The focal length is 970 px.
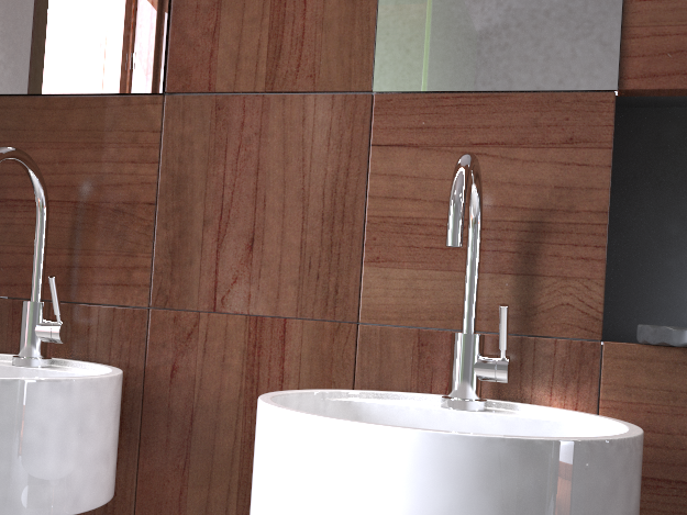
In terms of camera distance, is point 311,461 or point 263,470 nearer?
point 311,461

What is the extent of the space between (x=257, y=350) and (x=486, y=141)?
1.39 ft

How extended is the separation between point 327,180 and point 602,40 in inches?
15.7

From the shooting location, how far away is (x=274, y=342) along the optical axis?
1364 mm

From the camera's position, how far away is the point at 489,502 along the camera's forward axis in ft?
2.90

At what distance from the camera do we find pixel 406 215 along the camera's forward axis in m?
1.33

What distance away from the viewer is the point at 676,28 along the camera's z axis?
126 centimetres

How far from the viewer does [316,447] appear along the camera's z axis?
936 millimetres

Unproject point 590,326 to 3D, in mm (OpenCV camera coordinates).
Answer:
(312, 88, 1262)

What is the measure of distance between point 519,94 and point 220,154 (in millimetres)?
424

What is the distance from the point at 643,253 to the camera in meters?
1.36

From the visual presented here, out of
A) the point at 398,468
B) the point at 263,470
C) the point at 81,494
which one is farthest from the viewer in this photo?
the point at 81,494

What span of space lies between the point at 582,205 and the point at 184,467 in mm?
657

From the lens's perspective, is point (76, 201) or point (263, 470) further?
point (76, 201)

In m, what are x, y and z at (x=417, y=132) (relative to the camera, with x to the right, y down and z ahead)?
(0.10, -0.17, 1.33)

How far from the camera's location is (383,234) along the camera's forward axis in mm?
1336

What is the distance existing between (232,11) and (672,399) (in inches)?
31.3

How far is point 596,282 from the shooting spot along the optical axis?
126cm

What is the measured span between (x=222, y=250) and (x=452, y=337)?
14.2 inches

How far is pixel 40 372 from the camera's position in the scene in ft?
4.48

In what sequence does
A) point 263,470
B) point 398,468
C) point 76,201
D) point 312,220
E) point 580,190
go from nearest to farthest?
1. point 398,468
2. point 263,470
3. point 580,190
4. point 312,220
5. point 76,201

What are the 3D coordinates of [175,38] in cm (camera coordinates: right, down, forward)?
(-25, -32, 143)
